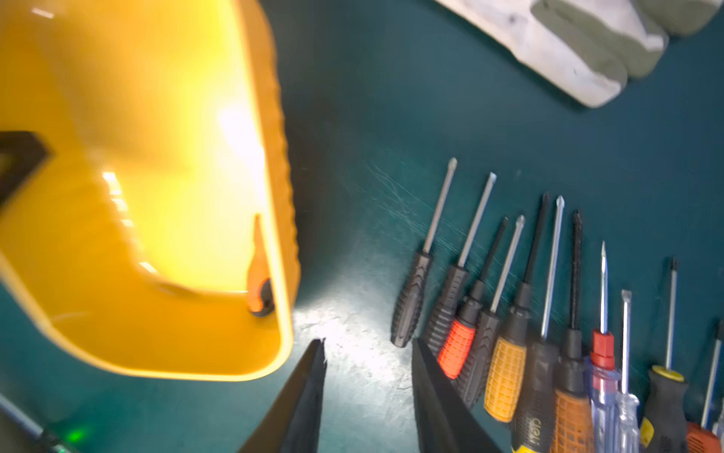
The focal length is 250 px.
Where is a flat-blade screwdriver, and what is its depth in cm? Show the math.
Location: (408, 307)
Endpoints: (397, 346), (450, 159)
Size in the image = √((450 − 397)² + (346 − 159)²) = 194 px
Actual size ≈ 14.6 cm
Depth = focal length × actual size / size in the image = 250 × 14.6 / 194 = 18.8 cm
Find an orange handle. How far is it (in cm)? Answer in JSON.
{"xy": [453, 354], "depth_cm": 19.4}
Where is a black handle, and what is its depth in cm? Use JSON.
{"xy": [438, 326], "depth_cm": 19.6}
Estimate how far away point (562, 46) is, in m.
0.181
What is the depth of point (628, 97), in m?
0.182
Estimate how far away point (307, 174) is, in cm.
21.9
